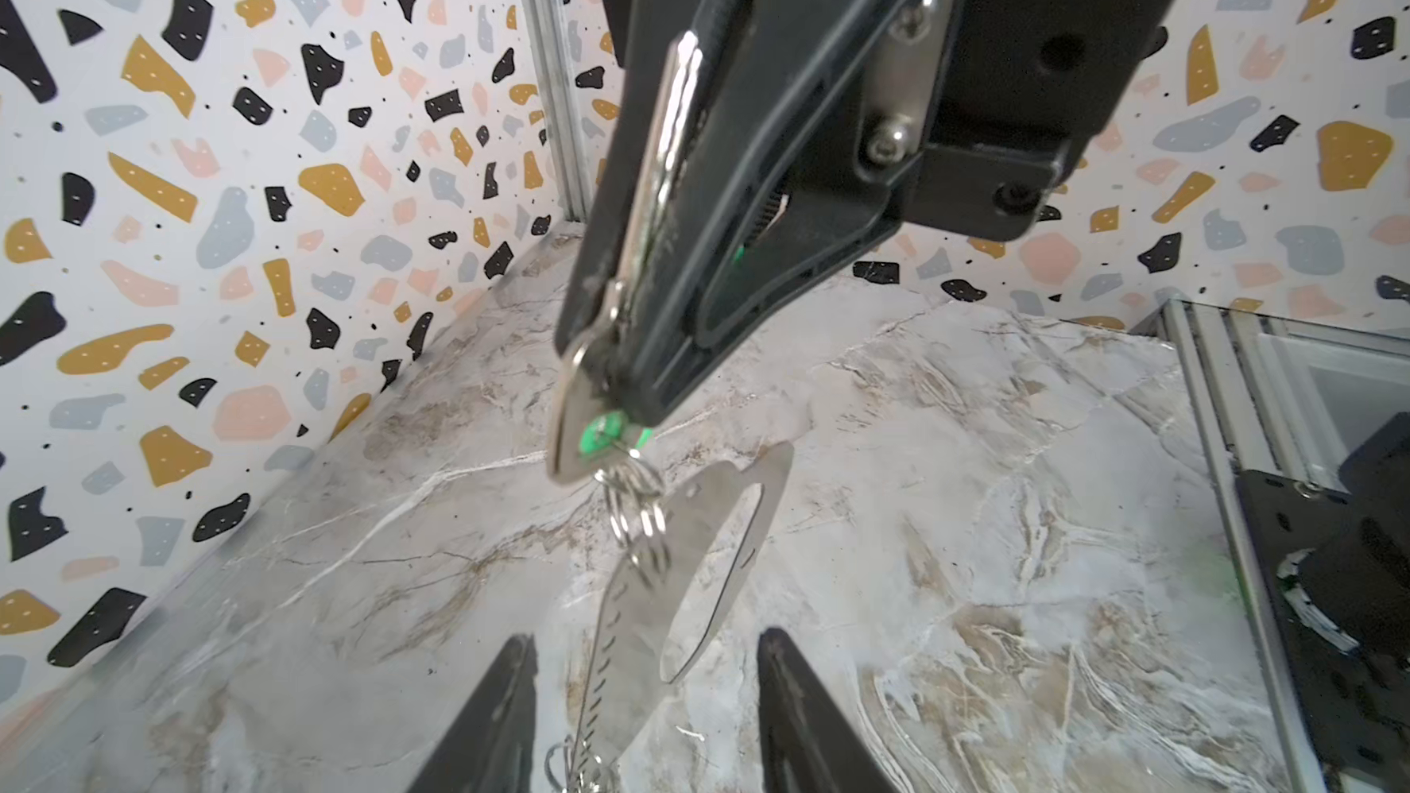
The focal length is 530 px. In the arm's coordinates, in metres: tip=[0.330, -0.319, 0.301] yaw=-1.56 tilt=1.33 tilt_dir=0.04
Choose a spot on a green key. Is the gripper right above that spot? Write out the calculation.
Green key: at (598, 435)
Where the gripper would land: below the image
Error right in the image ≈ 0.000 m
Error up in the image ≈ 0.009 m
Image right, in the arm's axes = (cos(yaw), sin(yaw)) = (cos(-1.56), sin(-1.56)) = (0.011, -1.000)
Image up, in the arm's axes = (-sin(yaw), cos(yaw)) = (1.000, 0.011)
Move = error right · image right + error up · image up = 0.000 · (0.011, -1.000) + 0.009 · (1.000, 0.011) = (0.009, 0.000) m
Goal = tip + move = (0.330, -0.319) + (0.009, 0.000) = (0.339, -0.319) m
Length of the move = √(0.009² + 0.000²) = 0.009 m
Lined up (within 0.02 m)? 0.009 < 0.02, so yes
